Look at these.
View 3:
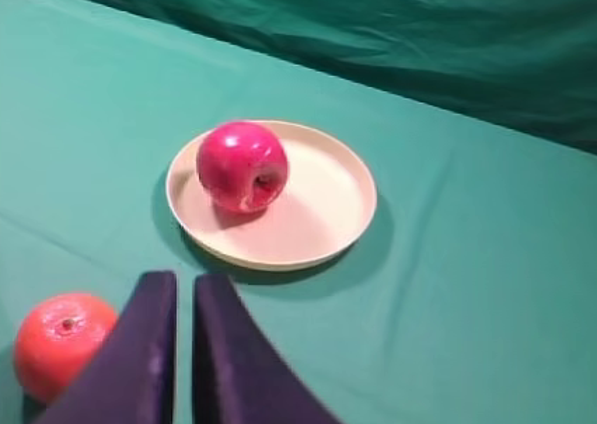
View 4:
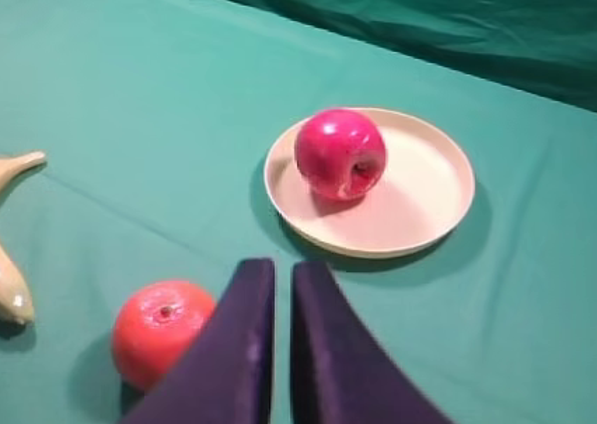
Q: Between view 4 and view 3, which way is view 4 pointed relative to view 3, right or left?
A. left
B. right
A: A.
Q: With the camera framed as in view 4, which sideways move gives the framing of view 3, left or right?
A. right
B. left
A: A.
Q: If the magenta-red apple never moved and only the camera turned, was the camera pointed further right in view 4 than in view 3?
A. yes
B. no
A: B.
